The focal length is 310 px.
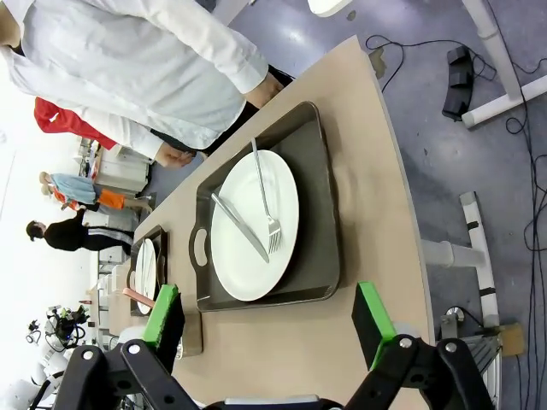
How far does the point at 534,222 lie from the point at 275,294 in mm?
894

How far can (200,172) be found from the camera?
76.8 cm

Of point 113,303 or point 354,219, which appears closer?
point 354,219

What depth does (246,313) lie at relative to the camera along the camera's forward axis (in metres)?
0.531

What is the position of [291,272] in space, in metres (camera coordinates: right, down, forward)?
(0.024, 0.091, 0.453)

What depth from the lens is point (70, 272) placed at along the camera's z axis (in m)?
3.926

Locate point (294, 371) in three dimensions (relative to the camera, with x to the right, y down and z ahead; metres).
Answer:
(0.029, 0.239, 0.416)

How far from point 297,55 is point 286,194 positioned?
1735mm

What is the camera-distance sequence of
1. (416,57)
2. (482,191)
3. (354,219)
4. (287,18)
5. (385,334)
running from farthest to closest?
1. (287,18)
2. (416,57)
3. (482,191)
4. (354,219)
5. (385,334)

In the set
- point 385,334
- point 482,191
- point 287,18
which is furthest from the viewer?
point 287,18

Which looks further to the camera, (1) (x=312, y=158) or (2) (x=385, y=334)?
(1) (x=312, y=158)

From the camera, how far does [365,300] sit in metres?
0.121

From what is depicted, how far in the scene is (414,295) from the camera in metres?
0.298

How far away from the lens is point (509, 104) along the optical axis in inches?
31.76

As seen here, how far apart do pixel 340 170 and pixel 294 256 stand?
5.59 inches

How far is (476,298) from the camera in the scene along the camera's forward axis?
0.866 metres

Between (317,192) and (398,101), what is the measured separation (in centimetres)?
103.8

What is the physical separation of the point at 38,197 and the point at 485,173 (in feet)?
17.381

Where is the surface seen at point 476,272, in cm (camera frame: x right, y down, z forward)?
(68.9, 21.0, 88.7)

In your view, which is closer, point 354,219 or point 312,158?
point 354,219

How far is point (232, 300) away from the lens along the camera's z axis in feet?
1.863

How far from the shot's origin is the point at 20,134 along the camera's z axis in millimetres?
3767

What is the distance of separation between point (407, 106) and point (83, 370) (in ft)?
4.527
